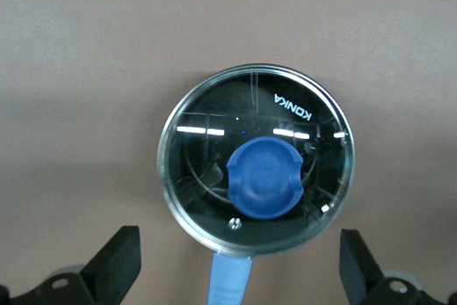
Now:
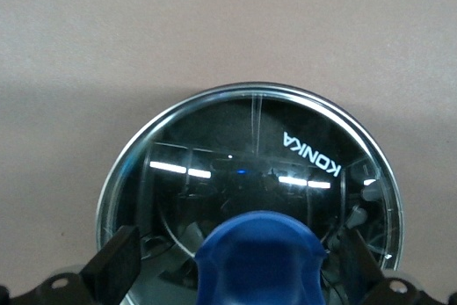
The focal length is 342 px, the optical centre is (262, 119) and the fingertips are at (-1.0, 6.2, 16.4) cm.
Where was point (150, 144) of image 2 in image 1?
[181, 114]
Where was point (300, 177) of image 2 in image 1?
[287, 128]
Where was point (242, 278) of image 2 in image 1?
[254, 178]
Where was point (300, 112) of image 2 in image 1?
[284, 82]
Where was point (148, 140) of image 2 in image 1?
[181, 110]
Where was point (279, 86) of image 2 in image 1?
[269, 65]
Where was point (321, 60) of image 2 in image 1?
[298, 47]
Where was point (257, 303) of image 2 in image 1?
[264, 192]
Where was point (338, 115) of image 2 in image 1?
[310, 83]
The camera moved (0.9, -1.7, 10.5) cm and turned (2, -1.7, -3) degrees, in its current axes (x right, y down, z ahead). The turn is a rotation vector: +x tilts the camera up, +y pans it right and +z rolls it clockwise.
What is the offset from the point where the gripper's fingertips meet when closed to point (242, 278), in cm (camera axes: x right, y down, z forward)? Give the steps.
Same point in image 1: (254, 178)
Lens distortion: small
Without the rotation = (254, 178) rotated by (-2, 1.7, 3) degrees = (261, 190)
Disparity in y = 190 - 278 = -88 px
Pixels from centre = 190 - 119 = 71 px
Depth = (focal length * move down - pixels from centre * move ahead) / disparity = (342 * (-1.7) - 71 * 10.5) / (-88) = (-581.4 - 745.5) / (-88) = -1326.9 / (-88) = 15.1 cm
Right of the camera = (x - centre x) * depth / focal length = (242 - 262) * 15.1 / 342 = -0.9 cm
Down from the camera = (y - centre y) * depth / focal length = (278 - 119) * 15.1 / 342 = 7.0 cm
From the fingertips = (right, down, depth) - fingertips = (-0.9, 7.0, 15.1) - (-1.0, 6.2, 16.4) = (0.1, 0.8, -1.3) cm
If I closed now, would that point be between the fingertips? yes
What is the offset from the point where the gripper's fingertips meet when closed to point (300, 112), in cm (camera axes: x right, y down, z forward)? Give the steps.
Same point in image 1: (284, 82)
Lens distortion: small
Without the rotation = (284, 82) rotated by (-2, 1.7, 3) degrees = (296, 95)
Disparity in y = 95 - 112 = -17 px
Pixels from centre = 95 - 119 = -24 px
Depth = (focal length * move down - pixels from centre * move ahead) / disparity = (342 * (-1.7) - (-24) * 10.5) / (-17) = (-581.4 - (-252)) / (-17) = -329.4 / (-17) = 19.4 cm
Right of the camera = (x - centre x) * depth / focal length = (300 - 262) * 19.4 / 342 = 2.2 cm
Down from the camera = (y - centre y) * depth / focal length = (112 - 119) * 19.4 / 342 = -0.4 cm
From the fingertips = (right, down, depth) - fingertips = (2.2, -0.4, 19.4) - (-1.0, 6.2, 16.4) = (3.2, -6.6, 3.0) cm
If I closed now, would that point be between the fingertips? no
